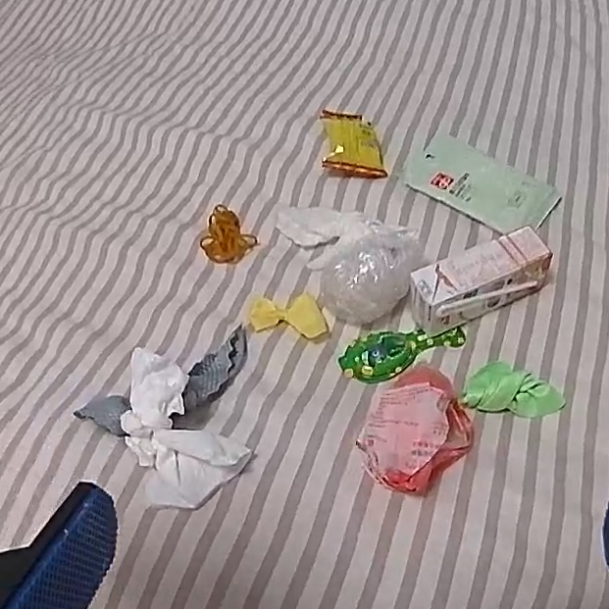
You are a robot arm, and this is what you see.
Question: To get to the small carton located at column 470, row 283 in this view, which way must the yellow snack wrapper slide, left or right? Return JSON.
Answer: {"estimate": "right"}

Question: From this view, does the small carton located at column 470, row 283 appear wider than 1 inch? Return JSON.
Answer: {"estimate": true}

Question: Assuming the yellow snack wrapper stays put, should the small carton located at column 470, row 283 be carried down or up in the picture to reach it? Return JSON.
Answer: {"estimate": "up"}

